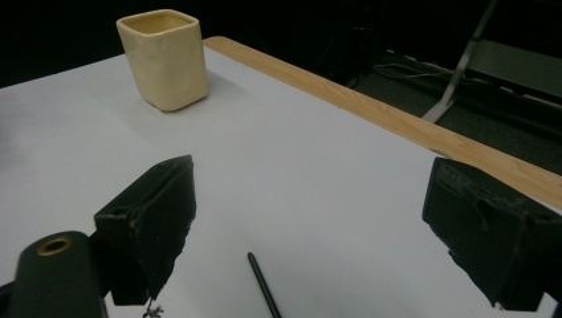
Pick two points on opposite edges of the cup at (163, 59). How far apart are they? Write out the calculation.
Physical size ≈ 10.1 cm
Edges: (130, 68), (203, 50)
Size in the image = √((203 − 130)² + (68 − 50)²) = 75 px
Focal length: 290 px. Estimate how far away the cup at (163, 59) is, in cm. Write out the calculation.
Depth = focal length × physical size ÷ size in the image = 290 × 10.1 ÷ 75 = 39.1 cm
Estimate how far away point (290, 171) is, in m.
0.33
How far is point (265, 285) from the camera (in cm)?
23.3
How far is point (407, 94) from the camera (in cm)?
172.9
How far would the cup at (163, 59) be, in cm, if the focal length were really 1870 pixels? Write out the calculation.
Depth = focal length × physical size ÷ size in the image = 1870 × 10.1 ÷ 75 = 251.8 cm
